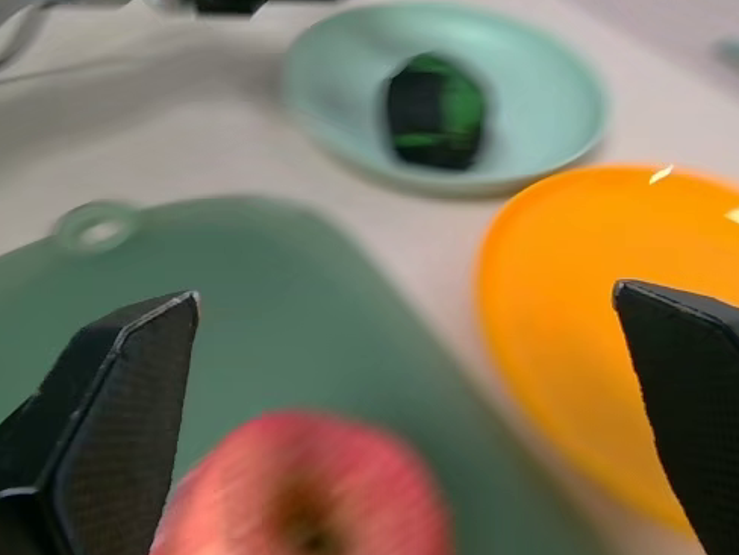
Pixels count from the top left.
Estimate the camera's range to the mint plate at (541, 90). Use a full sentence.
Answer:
From the lens, the mint plate at (541, 90) is about 39.4 centimetres away.
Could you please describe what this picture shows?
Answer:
The picture shows a pale tabletop seen between two dark gripper fingers, with a red apple-like fruit on a green board, an empty orange plate, and a mint plate holding a black and green object.
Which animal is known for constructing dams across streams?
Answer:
The beaver.
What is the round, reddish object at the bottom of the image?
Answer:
It appears to be an apple.
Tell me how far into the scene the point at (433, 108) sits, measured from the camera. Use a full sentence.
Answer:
The point at (433, 108) has a depth from the camera of 31.5 centimetres.
